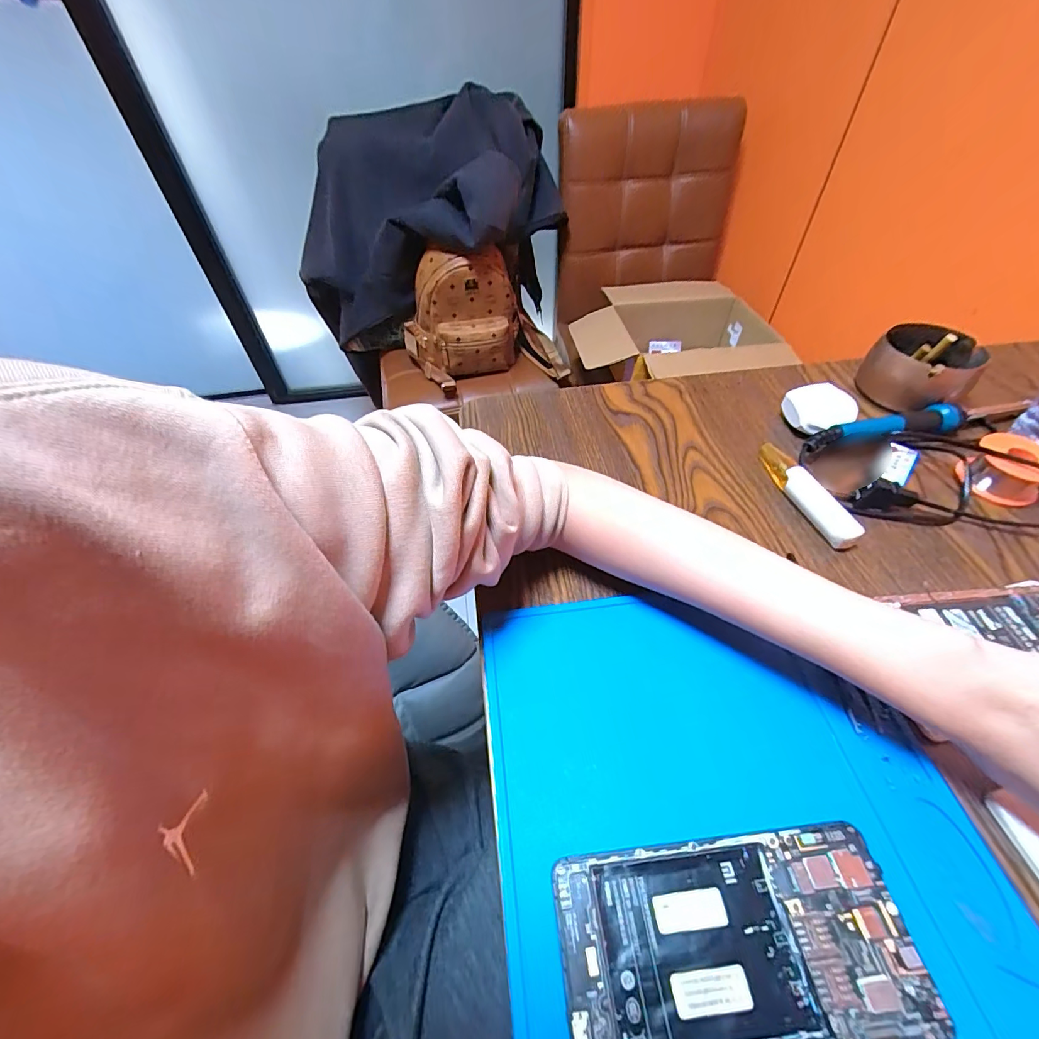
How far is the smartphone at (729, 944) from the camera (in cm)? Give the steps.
Opposite edges: (558, 939), (912, 939)
True span parallel to the image plane ≈ 15.2 cm
Span in the image = 912 - 558 = 354 px
Focal length ≈ 460 px
Distance from the camera = focal length * true span / span in the image = 460 * 15.2 / 354 = 19.8 cm
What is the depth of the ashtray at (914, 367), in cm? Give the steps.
Opposite edges: (858, 367), (984, 367)
True span parallel to the image plane ≈ 12.0 cm
Span in the image = 984 - 858 = 126 px
Distance from the camera = focal length * true span / span in the image = 460 * 12.0 / 126 = 43.8 cm
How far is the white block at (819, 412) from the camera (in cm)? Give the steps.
Opposite edges: (783, 418), (851, 396)
True span parallel to the image plane ≈ 6.5 cm
Span in the image = sqrt((851 - 783)^2 + (418 - 396)^2) = 71 px
Distance from the camera = focal length * true span / span in the image = 460 * 6.5 / 71 = 42.1 cm
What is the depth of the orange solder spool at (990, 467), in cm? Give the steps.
Opposite edges: (955, 469), (1038, 469)
True span parallel to the image plane ≈ 6.6 cm
Span in the image = 1038 - 955 = 83 px
Distance from the camera = focal length * true span / span in the image = 460 * 6.6 / 83 = 36.6 cm
